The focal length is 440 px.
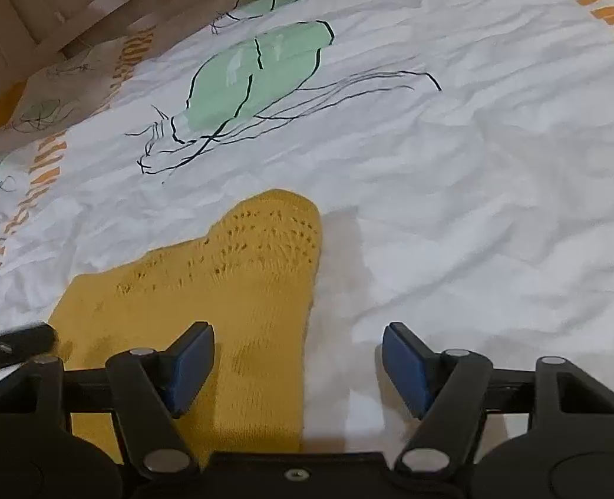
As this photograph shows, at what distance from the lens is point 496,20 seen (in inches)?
13.46

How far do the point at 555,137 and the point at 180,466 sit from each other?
9.75 inches

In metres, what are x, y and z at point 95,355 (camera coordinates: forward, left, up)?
(0.217, 0.115, -0.059)

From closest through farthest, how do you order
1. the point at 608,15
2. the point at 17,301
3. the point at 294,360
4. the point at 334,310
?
the point at 294,360 → the point at 334,310 → the point at 608,15 → the point at 17,301

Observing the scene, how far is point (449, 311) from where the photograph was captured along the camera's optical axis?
173mm

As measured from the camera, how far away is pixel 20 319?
1.190 feet

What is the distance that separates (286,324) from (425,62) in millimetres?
272

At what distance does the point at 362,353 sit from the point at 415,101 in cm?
21.2

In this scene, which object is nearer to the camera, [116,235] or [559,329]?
[559,329]

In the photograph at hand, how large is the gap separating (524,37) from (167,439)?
37.6cm

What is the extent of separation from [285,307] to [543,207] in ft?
0.43

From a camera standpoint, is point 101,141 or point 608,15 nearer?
point 608,15

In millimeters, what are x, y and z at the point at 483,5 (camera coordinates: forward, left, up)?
(370, -180, 244)

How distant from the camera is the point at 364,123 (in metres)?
0.32

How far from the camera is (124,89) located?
83.1cm

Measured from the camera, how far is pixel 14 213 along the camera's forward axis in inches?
24.98

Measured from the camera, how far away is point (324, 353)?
182 mm

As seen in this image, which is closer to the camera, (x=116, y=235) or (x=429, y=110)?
(x=429, y=110)

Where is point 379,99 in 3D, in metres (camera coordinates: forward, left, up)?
(0.334, -0.058, 0.119)

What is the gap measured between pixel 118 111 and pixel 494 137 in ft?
1.94

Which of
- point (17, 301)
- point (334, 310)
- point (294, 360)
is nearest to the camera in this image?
point (294, 360)

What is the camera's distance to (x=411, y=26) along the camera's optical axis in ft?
1.34

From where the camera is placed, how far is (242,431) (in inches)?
5.97
